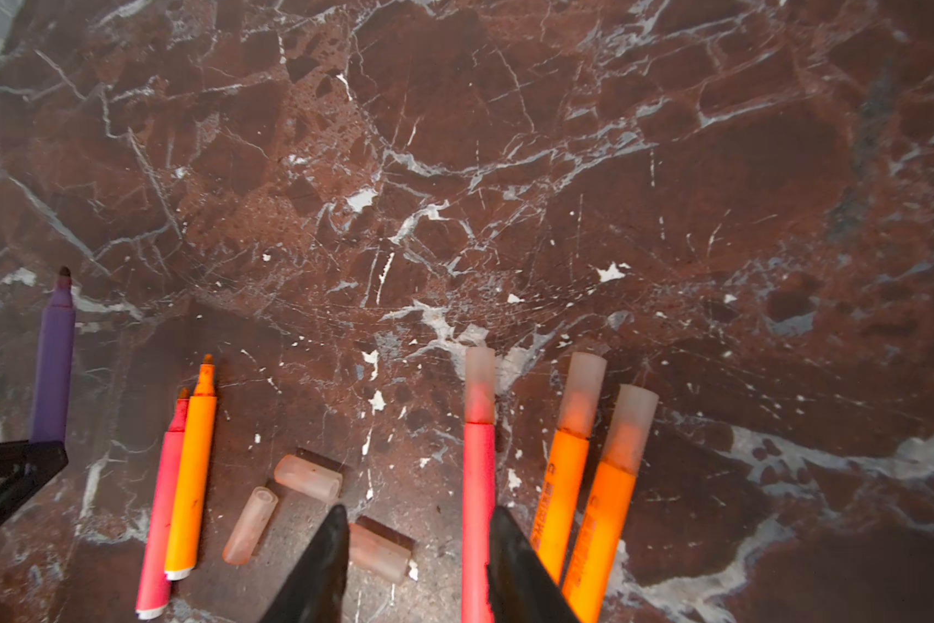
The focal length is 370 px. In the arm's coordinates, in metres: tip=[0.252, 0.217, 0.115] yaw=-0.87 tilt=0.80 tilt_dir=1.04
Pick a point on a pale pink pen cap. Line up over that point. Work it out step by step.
Pale pink pen cap: pixel (637, 402)
Going straight down, the gripper lands at: (471, 474)
Error right in the picture ≈ 0.075 m
Error up in the picture ≈ 0.031 m
Picture right, in the arm's axes = (cos(yaw), sin(yaw)) = (cos(-0.87), sin(-0.87)) = (0.645, -0.764)
Picture up, in the arm's axes = (-sin(yaw), cos(yaw)) = (0.764, 0.645)
Move = error right × picture right + error up × picture up = 0.075 × (0.645, -0.764) + 0.031 × (0.764, 0.645) = (0.072, -0.037) m
New position = tip + move = (0.252, 0.217) + (0.072, -0.037) = (0.324, 0.180) m
Length of the move = √(0.072² + (-0.037)²) = 0.081 m
Lined up before moving (within 0.02 m)? 0.081 ≥ 0.02, so no
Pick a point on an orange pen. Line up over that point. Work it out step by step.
Orange pen: pixel (556, 508)
Going straight down, the gripper lands at: (471, 474)
Error right in the picture ≈ 0.038 m
Error up in the picture ≈ -0.011 m
Picture right, in the arm's axes = (cos(yaw), sin(yaw)) = (cos(-0.87), sin(-0.87)) = (0.645, -0.764)
Picture up, in the arm's axes = (-sin(yaw), cos(yaw)) = (0.764, 0.645)
Move = error right × picture right + error up × picture up = 0.038 × (0.645, -0.764) + (-0.011) × (0.764, 0.645) = (0.016, -0.036) m
New position = tip + move = (0.252, 0.217) + (0.016, -0.036) = (0.268, 0.181) m
Length of the move = √(0.016² + (-0.036)²) = 0.039 m
Lined up before moving (within 0.02 m)? 0.039 ≥ 0.02, so no
